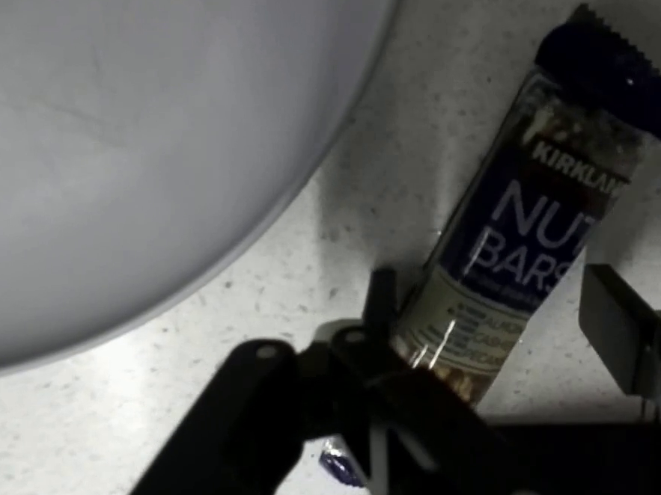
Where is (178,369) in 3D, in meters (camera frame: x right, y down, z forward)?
(-0.046, 0.037, 0.175)

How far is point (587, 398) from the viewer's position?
190mm

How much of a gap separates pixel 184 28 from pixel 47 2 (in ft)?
0.09

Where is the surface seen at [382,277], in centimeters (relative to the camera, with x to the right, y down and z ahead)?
(1.5, 0.8, 15.5)

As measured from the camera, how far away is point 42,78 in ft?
0.43

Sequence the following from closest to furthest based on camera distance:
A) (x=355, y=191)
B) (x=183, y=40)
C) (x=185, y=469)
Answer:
(x=185, y=469)
(x=183, y=40)
(x=355, y=191)

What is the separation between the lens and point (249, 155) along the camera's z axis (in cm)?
13.4

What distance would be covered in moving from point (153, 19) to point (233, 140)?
0.03m

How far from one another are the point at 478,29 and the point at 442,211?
0.05 m

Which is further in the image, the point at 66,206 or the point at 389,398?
the point at 66,206

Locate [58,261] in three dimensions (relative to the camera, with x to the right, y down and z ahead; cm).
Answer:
(-6.9, 0.3, 14.9)

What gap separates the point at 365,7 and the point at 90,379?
0.14 meters

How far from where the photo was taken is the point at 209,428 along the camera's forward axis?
94 millimetres

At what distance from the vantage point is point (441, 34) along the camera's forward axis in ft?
0.43

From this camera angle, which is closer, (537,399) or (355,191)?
(355,191)

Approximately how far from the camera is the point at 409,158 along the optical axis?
147 mm

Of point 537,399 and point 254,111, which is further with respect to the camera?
point 537,399

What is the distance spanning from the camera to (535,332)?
17.6 cm

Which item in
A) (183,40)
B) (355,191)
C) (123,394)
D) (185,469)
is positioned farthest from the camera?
(123,394)

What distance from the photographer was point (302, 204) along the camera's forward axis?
5.98 inches

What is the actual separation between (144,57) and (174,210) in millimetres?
36

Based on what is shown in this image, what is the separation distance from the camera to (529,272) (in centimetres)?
14.3

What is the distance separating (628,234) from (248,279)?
0.12 m
